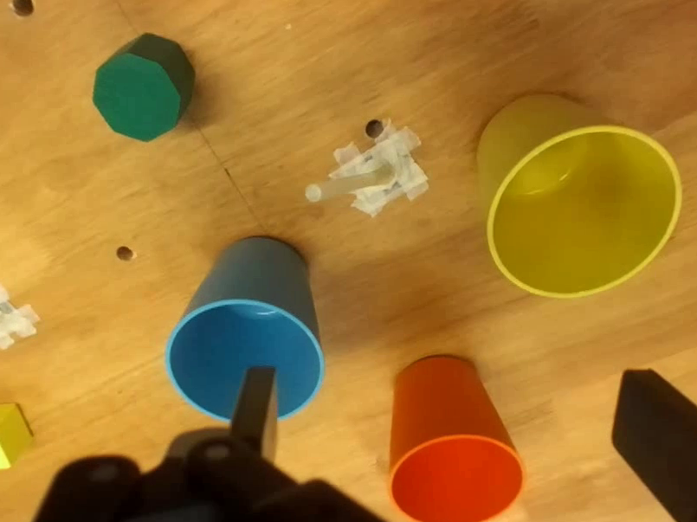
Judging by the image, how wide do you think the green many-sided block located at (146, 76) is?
Roughly 4.8 cm
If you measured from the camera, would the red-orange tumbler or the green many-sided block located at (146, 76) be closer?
The green many-sided block
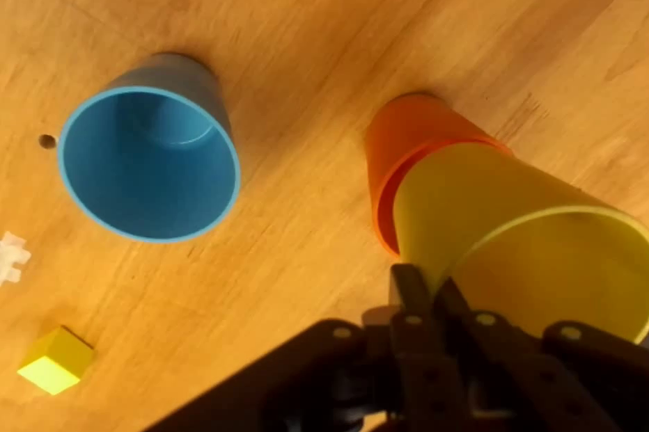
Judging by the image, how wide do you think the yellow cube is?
Roughly 4.3 cm
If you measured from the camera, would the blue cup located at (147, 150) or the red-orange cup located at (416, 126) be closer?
The red-orange cup
